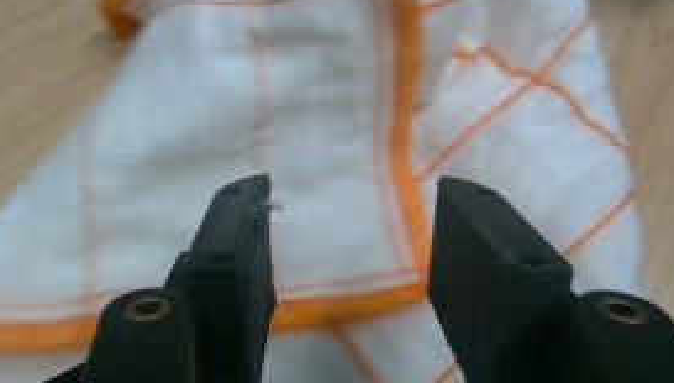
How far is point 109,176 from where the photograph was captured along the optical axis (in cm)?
13.6

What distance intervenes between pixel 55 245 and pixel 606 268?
142 millimetres

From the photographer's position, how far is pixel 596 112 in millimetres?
177

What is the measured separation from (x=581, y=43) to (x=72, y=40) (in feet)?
0.583

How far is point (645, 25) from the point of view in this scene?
0.215 m

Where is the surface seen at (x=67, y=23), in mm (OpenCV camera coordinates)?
(-101, -63, 197)

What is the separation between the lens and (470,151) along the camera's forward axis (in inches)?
6.58

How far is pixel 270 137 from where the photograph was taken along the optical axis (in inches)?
5.96

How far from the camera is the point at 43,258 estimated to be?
125mm

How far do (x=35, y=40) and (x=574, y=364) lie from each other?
201mm

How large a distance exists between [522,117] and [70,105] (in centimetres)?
14.8

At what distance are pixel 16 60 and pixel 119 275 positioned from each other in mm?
106

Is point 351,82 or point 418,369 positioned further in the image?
point 351,82

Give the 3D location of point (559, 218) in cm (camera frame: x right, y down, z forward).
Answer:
(6.3, 0.8, 15.6)

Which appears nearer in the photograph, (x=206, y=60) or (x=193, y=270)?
(x=193, y=270)

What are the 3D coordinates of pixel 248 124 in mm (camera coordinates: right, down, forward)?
(-25, -19, 151)

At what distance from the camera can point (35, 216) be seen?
0.419ft

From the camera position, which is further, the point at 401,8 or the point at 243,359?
the point at 401,8

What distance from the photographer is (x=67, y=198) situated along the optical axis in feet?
0.429

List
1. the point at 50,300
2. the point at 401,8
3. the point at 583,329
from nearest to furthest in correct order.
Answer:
the point at 583,329
the point at 50,300
the point at 401,8

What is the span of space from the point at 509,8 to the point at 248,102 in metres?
0.094

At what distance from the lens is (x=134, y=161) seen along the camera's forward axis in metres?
0.140

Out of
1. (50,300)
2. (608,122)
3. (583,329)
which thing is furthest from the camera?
(608,122)
